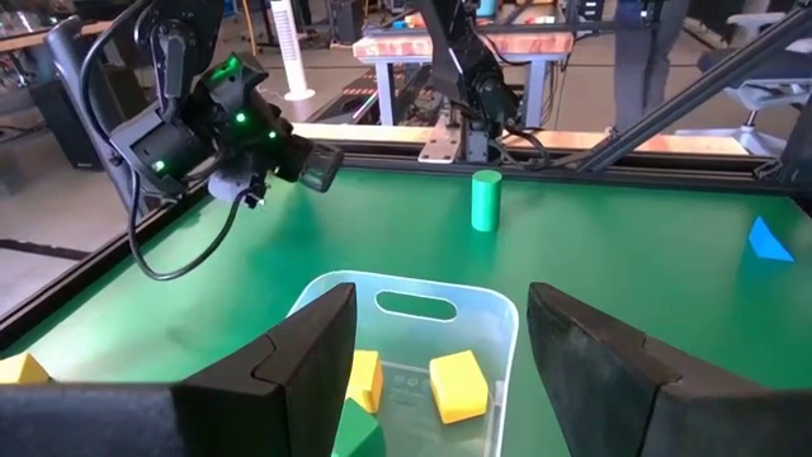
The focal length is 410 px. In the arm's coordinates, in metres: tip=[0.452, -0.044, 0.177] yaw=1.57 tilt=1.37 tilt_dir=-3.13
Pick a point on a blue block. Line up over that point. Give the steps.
Blue block: at (768, 248)
Spot straight below the gripper: below the picture
Gap right in the picture: about 0.316 m
Gap up in the picture: about 0.232 m
Picture right, in the arm's axes = (cos(yaw), sin(yaw)) = (cos(1.57), sin(1.57)) = (0.001, 1.000)
Picture up, in the arm's axes = (-sin(yaw), cos(yaw)) = (-1.000, 0.001)
Move = gap right * picture right + gap up * picture up = 0.316 * (0.001, 1.000) + 0.232 * (-1.000, 0.001) = (-0.232, 0.316) m
Target = tip + move = (0.452, -0.044) + (-0.232, 0.316) = (0.220, 0.272) m
Length of the move = sqrt((-0.232)^2 + 0.316^2) = 0.392 m
Lined up before moving (within 0.02 m)? 0.392 >= 0.02, so no
